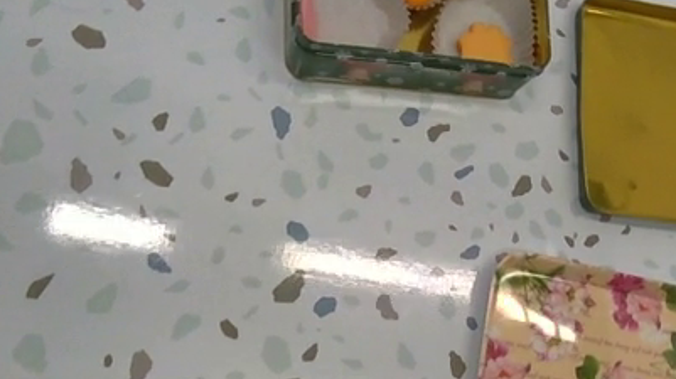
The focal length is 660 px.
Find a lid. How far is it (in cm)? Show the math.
Pixel: (671, 110)
Endpoints: (672, 7), (672, 223)
Size in the image = 223 - 7 = 216 px
Real size ≈ 17.8 cm
Distance = focal length × real size / size in the image = 660 × 17.8 / 216 = 54.4 cm
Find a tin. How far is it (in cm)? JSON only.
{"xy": [407, 71], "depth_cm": 42.8}
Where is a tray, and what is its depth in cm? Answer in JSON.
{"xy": [626, 366], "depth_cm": 48.9}
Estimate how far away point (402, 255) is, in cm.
44.7
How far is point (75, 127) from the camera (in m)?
0.390
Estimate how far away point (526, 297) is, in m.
0.470
